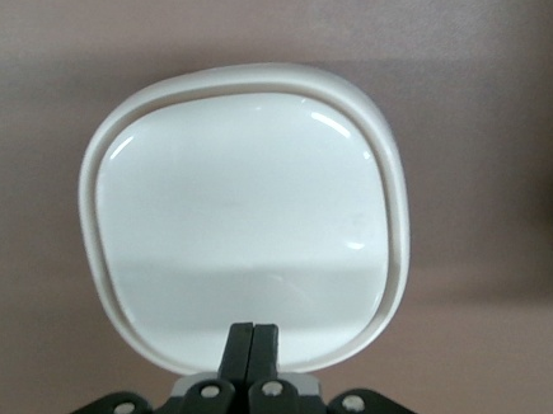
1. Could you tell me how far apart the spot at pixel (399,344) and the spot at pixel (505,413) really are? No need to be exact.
The spot at pixel (399,344) and the spot at pixel (505,413) sit about 0.10 m from each other.
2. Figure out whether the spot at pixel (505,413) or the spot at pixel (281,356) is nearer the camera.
Between the spot at pixel (281,356) and the spot at pixel (505,413), the lens is nearest to the spot at pixel (281,356).
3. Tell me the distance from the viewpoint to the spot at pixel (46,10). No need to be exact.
The distance from the camera to the spot at pixel (46,10) is 0.30 m.
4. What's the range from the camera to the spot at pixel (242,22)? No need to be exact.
The spot at pixel (242,22) has a depth from the camera of 0.30 m.
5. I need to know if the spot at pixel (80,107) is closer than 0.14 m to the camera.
No.
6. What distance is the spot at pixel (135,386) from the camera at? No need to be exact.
The range from the camera to the spot at pixel (135,386) is 0.39 m.
